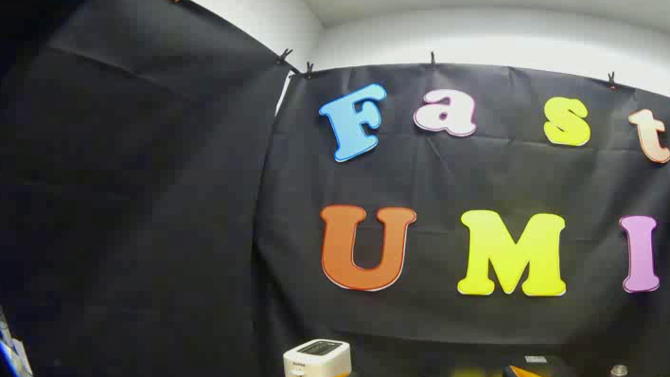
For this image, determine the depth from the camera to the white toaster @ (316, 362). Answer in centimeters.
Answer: 57 cm.
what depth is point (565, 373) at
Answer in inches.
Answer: 13 in.
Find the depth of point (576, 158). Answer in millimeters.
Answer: 757 mm.
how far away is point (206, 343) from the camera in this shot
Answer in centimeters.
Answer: 77 cm.
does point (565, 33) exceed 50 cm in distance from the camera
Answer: Yes.
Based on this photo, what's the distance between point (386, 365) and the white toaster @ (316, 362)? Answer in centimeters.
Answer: 31 cm.
